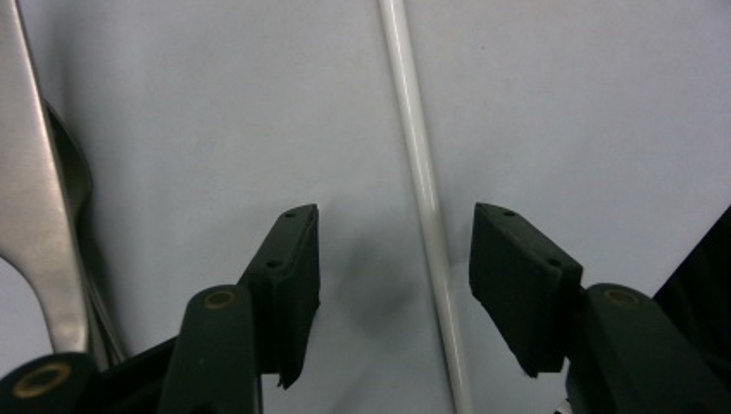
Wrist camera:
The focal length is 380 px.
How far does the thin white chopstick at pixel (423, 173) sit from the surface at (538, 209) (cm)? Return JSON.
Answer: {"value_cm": 3.8}
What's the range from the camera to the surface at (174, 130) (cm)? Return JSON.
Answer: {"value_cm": 11.2}
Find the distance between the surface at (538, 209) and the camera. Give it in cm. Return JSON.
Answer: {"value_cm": 11.6}
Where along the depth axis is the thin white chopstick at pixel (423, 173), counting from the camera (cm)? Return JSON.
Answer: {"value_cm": 11.4}
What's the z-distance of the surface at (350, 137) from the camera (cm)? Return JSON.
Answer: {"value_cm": 11.4}
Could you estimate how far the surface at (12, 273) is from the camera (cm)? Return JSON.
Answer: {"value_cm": 11.4}
